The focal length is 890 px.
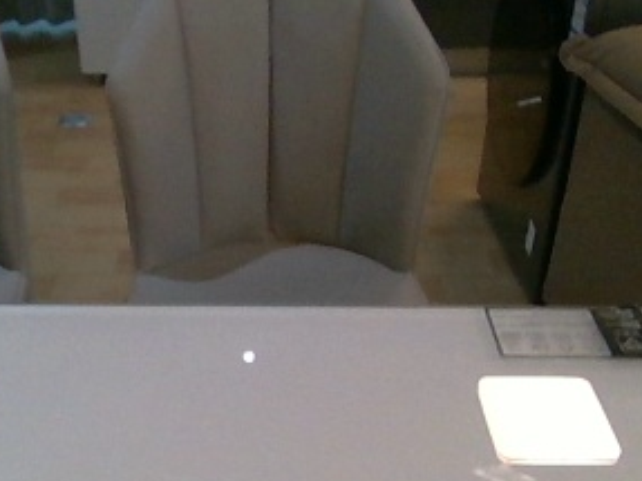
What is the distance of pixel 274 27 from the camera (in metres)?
1.192

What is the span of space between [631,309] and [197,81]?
0.618 meters

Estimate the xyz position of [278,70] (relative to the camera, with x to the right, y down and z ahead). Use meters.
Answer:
(-0.060, -0.223, 1.208)

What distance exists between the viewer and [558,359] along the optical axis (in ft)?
2.554

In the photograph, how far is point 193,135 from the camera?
1.209 m

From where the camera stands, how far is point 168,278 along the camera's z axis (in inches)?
50.21

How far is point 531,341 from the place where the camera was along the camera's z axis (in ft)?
2.628

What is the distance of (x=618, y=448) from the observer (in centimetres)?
67.7

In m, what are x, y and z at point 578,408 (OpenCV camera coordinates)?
(0.201, 0.133, 0.718)

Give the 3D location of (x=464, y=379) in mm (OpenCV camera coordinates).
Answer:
(116, 116, 746)

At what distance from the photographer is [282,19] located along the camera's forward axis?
1.187m

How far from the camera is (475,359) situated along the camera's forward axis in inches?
30.49

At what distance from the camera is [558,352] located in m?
0.784
